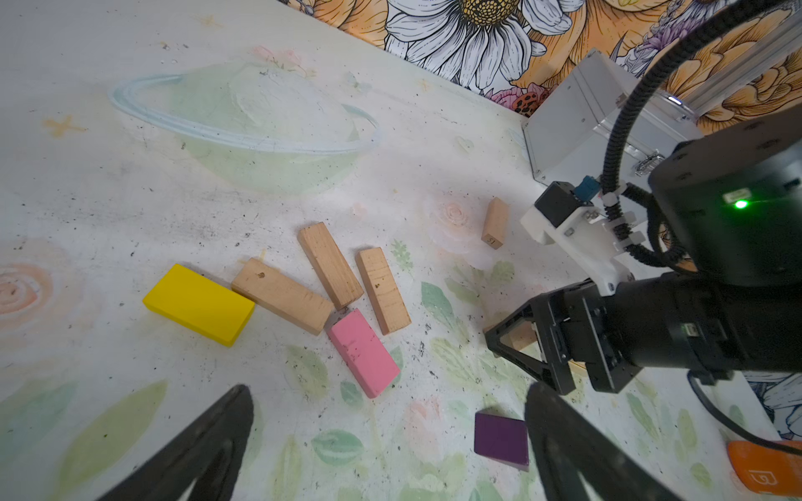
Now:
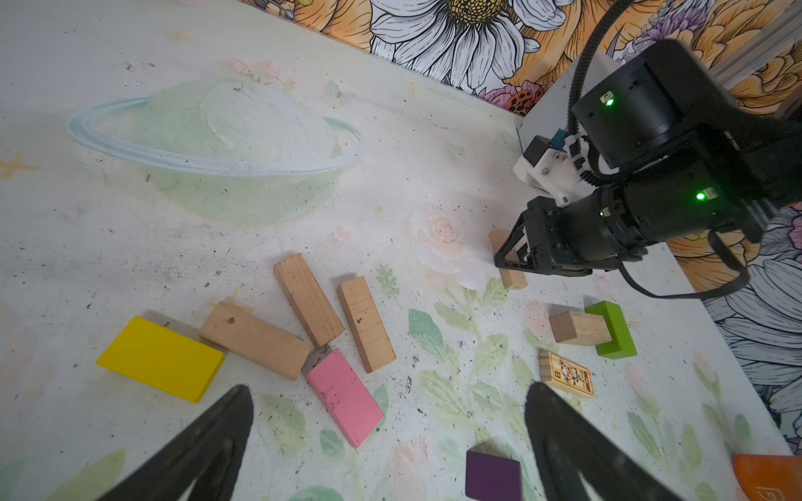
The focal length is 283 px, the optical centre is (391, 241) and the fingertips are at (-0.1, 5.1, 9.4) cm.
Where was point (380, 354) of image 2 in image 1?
[396, 317]
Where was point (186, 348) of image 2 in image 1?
[220, 297]
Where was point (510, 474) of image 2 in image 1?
[517, 433]
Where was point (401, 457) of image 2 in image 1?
[415, 413]
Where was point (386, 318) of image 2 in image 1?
[401, 287]
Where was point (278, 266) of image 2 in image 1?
[303, 232]
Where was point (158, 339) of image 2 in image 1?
[196, 286]
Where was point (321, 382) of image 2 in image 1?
[342, 337]
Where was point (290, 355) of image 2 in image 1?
[314, 311]
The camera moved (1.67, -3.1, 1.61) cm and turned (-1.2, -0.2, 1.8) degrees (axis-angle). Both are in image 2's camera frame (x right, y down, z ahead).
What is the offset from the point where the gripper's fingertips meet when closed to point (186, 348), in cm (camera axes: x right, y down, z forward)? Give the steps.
Match in image 1: (220, 297)
Lens distortion: small
Corrected for the turn = (220, 297) rotated by (1.2, 0.2, -1.8) degrees = (224, 296)
Shift in y = 296 - 348 = -52 px
Pixels from centre = 296 - 241 = 55 px
Depth = (focal length * move down - pixels from centre * move ahead) / shift = (283 * (-3.1) - 55 * 1.61) / (-52) = (-877.3 - 88.55) / (-52) = -965.85 / (-52) = 18.6 cm
Right of the camera: about -13.5 cm
Down from the camera: about 6.6 cm
From the fingertips = (right, down, depth) - fingertips = (-13.5, 6.6, 18.6) - (-0.1, 5.1, 9.4) = (-13.4, 1.5, 9.2) cm
Between the fingers? no
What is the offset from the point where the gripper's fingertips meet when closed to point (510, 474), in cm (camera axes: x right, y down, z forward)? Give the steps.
Match in image 1: (517, 433)
Lens distortion: small
Corrected for the turn = (517, 433) rotated by (1.2, 0.2, -1.8) degrees = (522, 421)
Shift in y = 421 - 474 = -53 px
Pixels from centre = 421 - 241 = 180 px
Depth = (focal length * move down - pixels from centre * move ahead) / shift = (283 * (-3.1) - 180 * 1.61) / (-53) = (-877.3 - 289.8) / (-53) = -1167.1 / (-53) = 22.0 cm
Right of the camera: about 9.4 cm
Down from the camera: about 17.0 cm
From the fingertips = (right, down, depth) - fingertips = (9.4, 17.0, 22.0) - (-0.1, 5.1, 9.4) = (9.5, 11.9, 12.6) cm
Between the fingers? no
